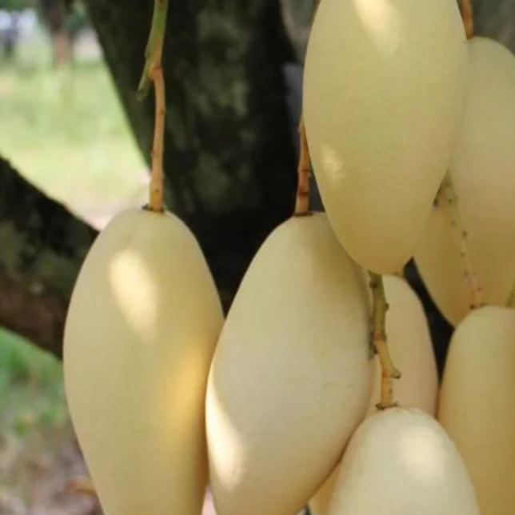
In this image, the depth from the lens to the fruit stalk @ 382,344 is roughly 0.813 metres.
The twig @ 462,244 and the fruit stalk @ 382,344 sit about 0.082 metres from each other.
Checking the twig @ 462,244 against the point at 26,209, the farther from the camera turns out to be the point at 26,209.
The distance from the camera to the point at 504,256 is 0.915 metres.
